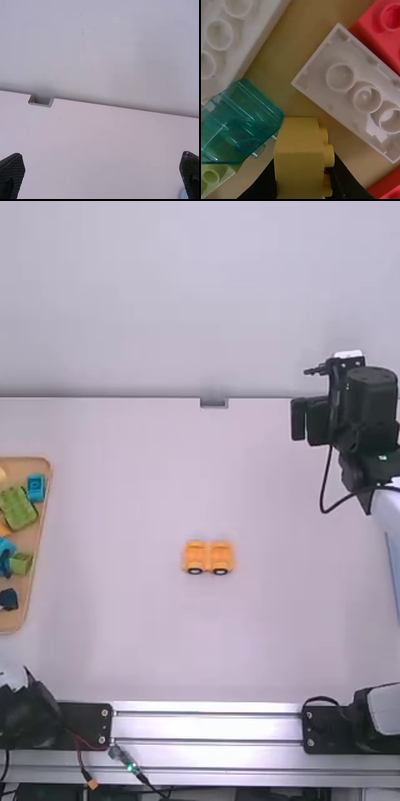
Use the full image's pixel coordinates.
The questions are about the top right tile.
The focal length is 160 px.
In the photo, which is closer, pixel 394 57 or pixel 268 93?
pixel 394 57

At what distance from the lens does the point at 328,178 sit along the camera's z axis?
70 mm

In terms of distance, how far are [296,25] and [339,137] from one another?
0.213 feet

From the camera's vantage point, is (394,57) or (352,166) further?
(352,166)

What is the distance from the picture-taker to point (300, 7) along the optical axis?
0.248 feet

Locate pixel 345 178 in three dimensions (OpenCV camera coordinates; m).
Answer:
(0.018, 0.030, 0.062)

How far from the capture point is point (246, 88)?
0.271 feet

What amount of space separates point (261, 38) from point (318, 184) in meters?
0.07

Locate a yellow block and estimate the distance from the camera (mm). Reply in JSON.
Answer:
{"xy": [299, 156], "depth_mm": 59}

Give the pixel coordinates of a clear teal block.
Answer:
[234,124]

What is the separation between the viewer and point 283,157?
5.8 cm

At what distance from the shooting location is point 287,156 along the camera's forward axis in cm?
5.8

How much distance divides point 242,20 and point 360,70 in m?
0.06

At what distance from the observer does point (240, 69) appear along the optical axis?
0.08 meters

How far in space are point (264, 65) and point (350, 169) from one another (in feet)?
0.26

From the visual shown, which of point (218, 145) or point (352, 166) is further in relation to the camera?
point (352, 166)

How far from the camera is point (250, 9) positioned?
0.227 ft

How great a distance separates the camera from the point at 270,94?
9.0cm

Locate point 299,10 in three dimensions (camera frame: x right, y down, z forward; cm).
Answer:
(0.0, -4.2, 7.6)
